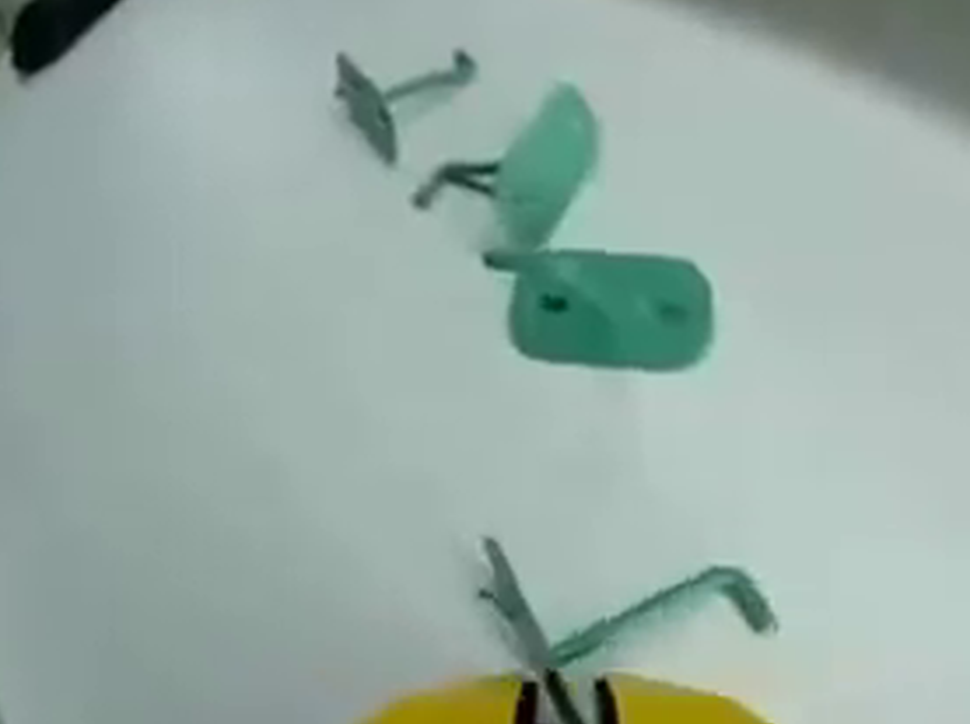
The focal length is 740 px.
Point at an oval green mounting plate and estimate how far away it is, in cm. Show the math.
Position in the image: (586, 306)
Edges: (509, 311), (712, 311)
Size in pixels = 712 - 509 = 203 px
Real size ≈ 4.5 cm
Depth = focal length · real size / size in pixels = 740 · 4.5 / 203 = 16.4 cm
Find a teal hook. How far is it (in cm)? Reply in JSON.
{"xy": [365, 103], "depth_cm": 21.2}
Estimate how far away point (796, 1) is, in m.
0.217
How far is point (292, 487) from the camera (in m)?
0.159
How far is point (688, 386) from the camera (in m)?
0.152
